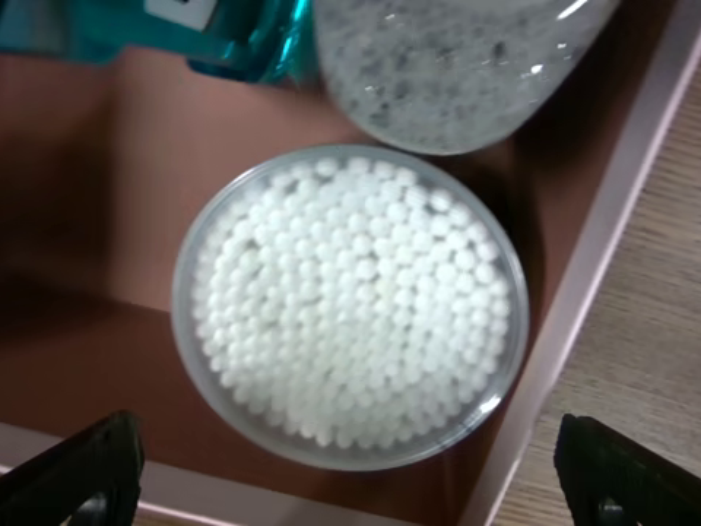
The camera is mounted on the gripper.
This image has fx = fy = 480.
<question>Do you think point [98, 272] or point [305, 95] is closer to the camera?</question>
<answer>point [305, 95]</answer>
<question>Compare the depth of point [549, 262] and point [581, 469]; which is closer to the camera?</question>
<answer>point [581, 469]</answer>
<question>What's the z-distance of point [662, 333] from the camera?</question>
<answer>188 mm</answer>
<question>I'm wondering how far point [367, 152] is from point [581, 469].</question>
<answer>72 mm</answer>
<question>For this image, determine the depth of point [367, 152].</question>
<answer>96 mm</answer>
<question>Depth of point [437, 363] from the viewer?</question>
<answer>109 mm</answer>
